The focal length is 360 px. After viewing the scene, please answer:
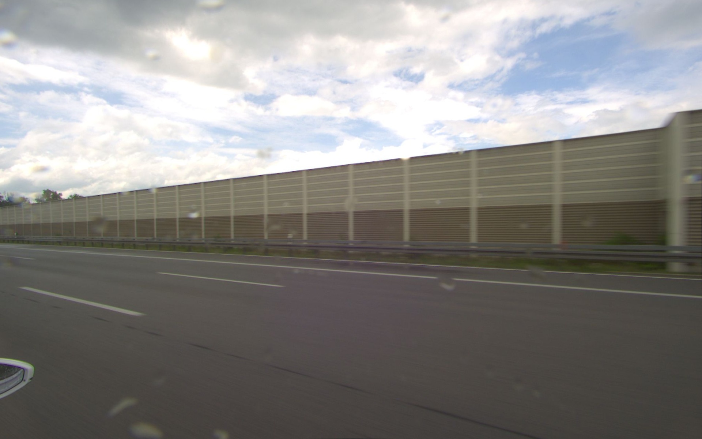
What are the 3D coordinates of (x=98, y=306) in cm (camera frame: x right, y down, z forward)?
(-504, 153, 714)

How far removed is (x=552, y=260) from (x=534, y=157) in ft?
16.9

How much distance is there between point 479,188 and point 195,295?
15.9 m

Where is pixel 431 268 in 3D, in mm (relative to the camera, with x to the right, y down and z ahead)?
(3246, 1627, 14456)

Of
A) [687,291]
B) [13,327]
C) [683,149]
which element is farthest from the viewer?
[683,149]

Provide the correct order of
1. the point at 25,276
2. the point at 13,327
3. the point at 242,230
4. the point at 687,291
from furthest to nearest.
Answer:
1. the point at 242,230
2. the point at 25,276
3. the point at 687,291
4. the point at 13,327

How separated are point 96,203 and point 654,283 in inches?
2110

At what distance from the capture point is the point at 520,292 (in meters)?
8.90

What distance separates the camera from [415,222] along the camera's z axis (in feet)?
70.6

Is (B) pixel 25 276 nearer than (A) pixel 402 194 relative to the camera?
Yes

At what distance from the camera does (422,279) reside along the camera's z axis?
11.1 meters

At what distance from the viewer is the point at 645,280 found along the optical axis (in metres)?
10.9

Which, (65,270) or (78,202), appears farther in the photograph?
(78,202)

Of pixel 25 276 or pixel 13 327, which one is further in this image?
pixel 25 276

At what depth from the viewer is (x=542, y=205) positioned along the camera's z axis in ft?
58.7

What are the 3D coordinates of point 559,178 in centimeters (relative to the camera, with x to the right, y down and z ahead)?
(1017, -223, 1751)

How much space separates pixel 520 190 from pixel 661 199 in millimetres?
5602

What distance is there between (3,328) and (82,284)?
4994mm

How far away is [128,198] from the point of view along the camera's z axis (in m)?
40.3

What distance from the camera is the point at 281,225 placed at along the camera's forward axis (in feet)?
90.1

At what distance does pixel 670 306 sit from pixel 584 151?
12.0 m

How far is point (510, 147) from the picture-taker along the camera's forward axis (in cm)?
1876

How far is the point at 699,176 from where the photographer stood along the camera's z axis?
510 inches
